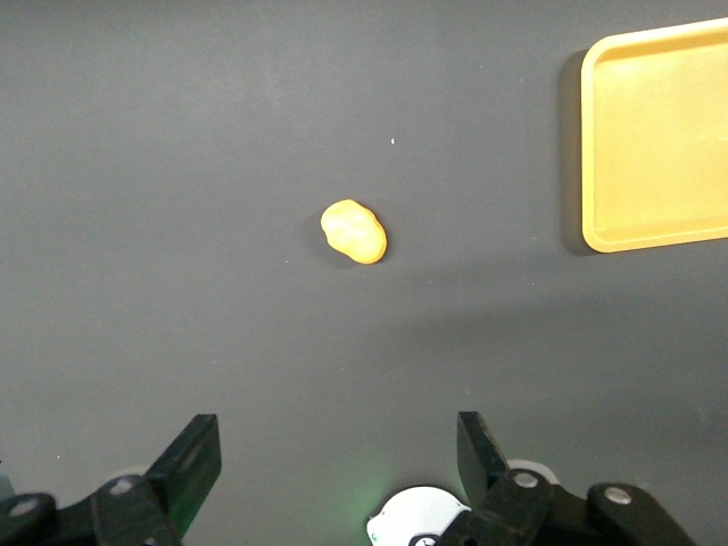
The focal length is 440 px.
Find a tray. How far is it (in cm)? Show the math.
Pixel: (653, 84)
Edges: (654, 30), (654, 246)
Apparent size = 246 − 30 = 216 px
Physical size ≈ 26.3 cm
Depth = focal length × physical size / apparent size = 440 × 26.3 / 216 = 53.6 cm
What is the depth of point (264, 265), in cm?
62.7
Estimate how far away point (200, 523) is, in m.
0.752
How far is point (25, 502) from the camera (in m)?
0.099
